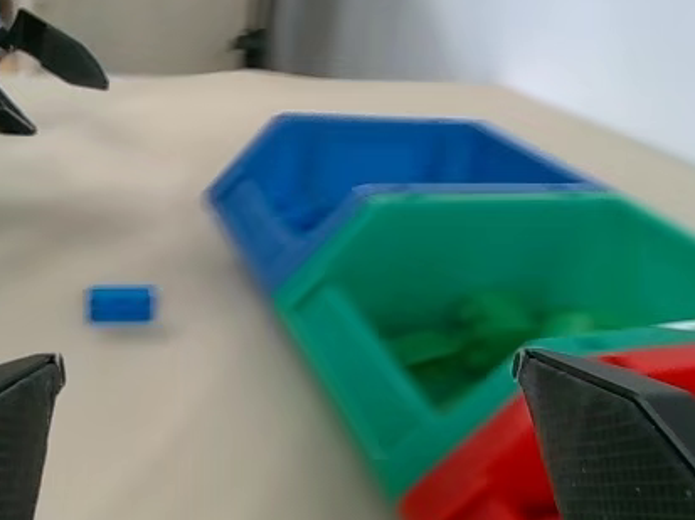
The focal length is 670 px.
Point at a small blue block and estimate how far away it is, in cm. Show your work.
Pixel: (108, 303)
Edge pixels: (86, 304), (153, 304)
Span in pixels = 153 - 86 = 67 px
True span: about 3.1 cm
Depth = focal length * true span / span in pixels = 670 * 3.1 / 67 = 31.0 cm
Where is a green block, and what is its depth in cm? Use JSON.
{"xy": [403, 382], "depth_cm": 22.9}
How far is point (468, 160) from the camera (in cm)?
42.2
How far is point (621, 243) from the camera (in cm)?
31.6
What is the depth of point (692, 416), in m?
0.073
